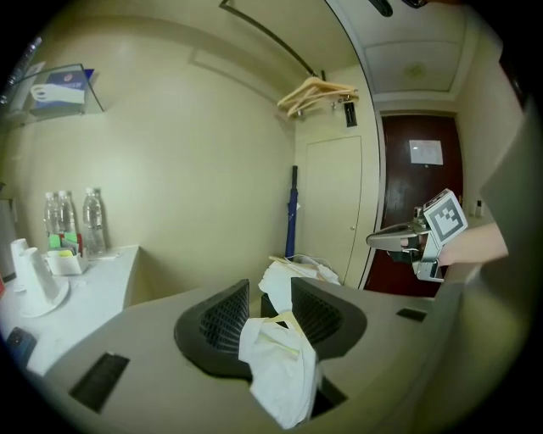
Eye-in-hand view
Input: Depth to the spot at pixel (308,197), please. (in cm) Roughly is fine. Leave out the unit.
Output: 86
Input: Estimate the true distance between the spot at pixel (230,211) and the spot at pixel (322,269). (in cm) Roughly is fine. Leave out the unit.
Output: 61
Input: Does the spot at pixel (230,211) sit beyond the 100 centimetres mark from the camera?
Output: nope
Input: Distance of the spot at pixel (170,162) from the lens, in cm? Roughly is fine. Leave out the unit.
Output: 39
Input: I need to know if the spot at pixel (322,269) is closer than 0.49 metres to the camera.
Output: nope
